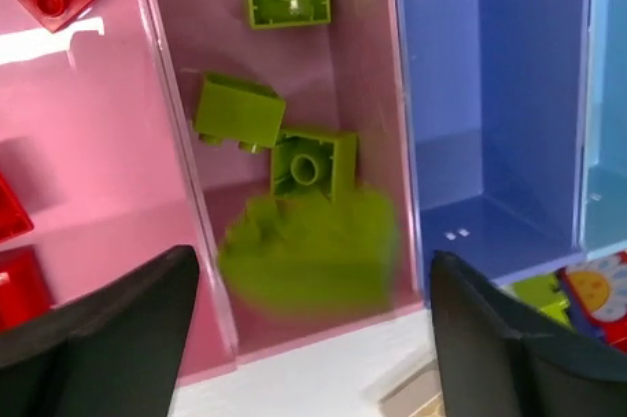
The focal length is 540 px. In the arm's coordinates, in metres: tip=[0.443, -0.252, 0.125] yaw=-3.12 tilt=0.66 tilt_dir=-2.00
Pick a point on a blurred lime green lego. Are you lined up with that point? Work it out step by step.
Blurred lime green lego: at (308, 248)
Spot straight below the gripper: (242, 171)
Error right in the picture: about 0.015 m
Error up in the picture: about -0.018 m
Picture right, in the arm's axes = (cos(yaw), sin(yaw)) = (cos(-3.12), sin(-3.12)) = (-1.000, -0.022)
Picture up, in the arm's axes = (-sin(yaw), cos(yaw)) = (0.022, -1.000)
Move = error right * picture right + error up * picture up = 0.015 * (-1.000, -0.022) + (-0.018) * (0.022, -1.000) = (-0.015, 0.018) m
Goal = tip + move = (0.443, -0.252) + (-0.015, 0.018) = (0.428, -0.234) m
Length of the move = sqrt((-0.015)^2 + 0.018^2) = 0.023 m
Lined up (within 0.02 m)? 0.023 >= 0.02, so no
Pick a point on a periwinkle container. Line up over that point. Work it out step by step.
Periwinkle container: at (493, 45)
Spot straight below the gripper: (242, 171)
Error right in the picture: about 0.115 m
Error up in the picture: about 0.055 m
Picture right, in the arm's axes = (cos(yaw), sin(yaw)) = (cos(-3.12), sin(-3.12)) = (-1.000, -0.022)
Picture up, in the arm's axes = (-sin(yaw), cos(yaw)) = (0.022, -1.000)
Move = error right * picture right + error up * picture up = 0.115 * (-1.000, -0.022) + 0.055 * (0.022, -1.000) = (-0.114, -0.058) m
Goal = tip + move = (0.443, -0.252) + (-0.114, -0.058) = (0.329, -0.310) m
Length of the move = sqrt((-0.114)^2 + (-0.058)^2) = 0.128 m
Lined up to begin with (within 0.02 m)? 0.128 >= 0.02, so no
